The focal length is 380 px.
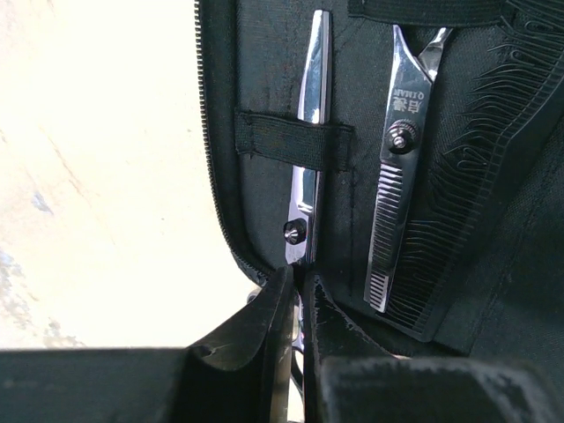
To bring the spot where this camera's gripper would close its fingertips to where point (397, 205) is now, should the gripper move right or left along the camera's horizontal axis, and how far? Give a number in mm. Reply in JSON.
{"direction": "right", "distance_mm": 29}

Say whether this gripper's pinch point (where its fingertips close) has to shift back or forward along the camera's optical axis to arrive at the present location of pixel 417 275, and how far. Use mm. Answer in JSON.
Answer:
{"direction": "back", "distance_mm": 24}

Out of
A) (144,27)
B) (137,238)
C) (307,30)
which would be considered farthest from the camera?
(137,238)

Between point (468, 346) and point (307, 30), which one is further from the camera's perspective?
point (468, 346)

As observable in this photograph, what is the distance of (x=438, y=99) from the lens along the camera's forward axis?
0.097 metres

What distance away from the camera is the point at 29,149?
0.752 ft

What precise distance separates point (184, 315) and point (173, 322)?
1.7cm

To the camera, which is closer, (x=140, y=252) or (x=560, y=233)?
(x=560, y=233)

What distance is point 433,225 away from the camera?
0.113 metres

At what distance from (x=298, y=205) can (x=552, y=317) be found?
87 millimetres

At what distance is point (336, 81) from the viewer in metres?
0.111

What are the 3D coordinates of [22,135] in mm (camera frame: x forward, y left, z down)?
(226, 144, -43)

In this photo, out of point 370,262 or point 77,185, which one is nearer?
point 370,262

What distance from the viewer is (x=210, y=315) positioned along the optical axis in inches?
8.78

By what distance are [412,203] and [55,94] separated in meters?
0.178

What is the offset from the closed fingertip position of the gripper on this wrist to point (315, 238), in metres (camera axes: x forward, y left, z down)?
(-0.009, -0.005, -0.016)

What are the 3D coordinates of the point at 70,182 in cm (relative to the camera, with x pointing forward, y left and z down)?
(22.6, 11.8, -1.6)

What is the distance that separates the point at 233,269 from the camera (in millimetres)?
192

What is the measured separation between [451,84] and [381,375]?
8.6cm

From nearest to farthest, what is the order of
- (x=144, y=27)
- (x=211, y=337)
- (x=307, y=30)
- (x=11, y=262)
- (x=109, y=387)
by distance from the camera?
(x=109, y=387), (x=211, y=337), (x=307, y=30), (x=144, y=27), (x=11, y=262)

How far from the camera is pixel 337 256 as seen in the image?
14.2 centimetres

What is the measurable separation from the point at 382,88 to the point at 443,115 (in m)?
0.018

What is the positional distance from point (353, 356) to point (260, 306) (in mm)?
37

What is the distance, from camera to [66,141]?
0.682 ft

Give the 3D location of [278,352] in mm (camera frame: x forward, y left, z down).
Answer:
(87, 1, 33)

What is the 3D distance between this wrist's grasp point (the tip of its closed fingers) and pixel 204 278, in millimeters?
77

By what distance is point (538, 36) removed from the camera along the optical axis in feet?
0.258
